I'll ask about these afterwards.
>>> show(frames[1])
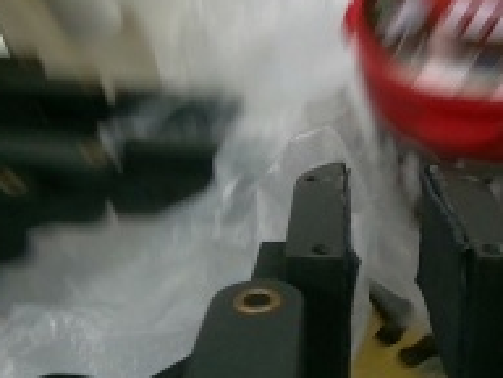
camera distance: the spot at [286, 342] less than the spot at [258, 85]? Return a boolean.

True

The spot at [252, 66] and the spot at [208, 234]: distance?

Somewhere around 7.6 cm.

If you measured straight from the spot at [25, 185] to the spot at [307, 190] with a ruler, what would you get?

6.5 cm or so.

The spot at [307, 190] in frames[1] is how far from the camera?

It's about 9.6 cm away.

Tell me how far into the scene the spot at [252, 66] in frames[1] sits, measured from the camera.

Roughly 22.7 cm from the viewpoint.

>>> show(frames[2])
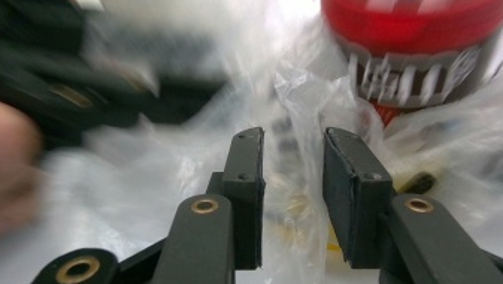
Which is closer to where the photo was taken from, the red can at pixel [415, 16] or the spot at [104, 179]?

It looks like the red can at pixel [415, 16] is nearer.

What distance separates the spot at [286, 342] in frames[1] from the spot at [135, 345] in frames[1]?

The distance is about 10.8 cm.

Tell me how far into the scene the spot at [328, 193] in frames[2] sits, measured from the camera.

It's about 9.2 cm away.

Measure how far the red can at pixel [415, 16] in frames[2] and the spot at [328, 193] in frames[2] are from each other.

I get 6.4 cm.

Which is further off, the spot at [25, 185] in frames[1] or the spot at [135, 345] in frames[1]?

The spot at [135, 345] in frames[1] is the farther one.

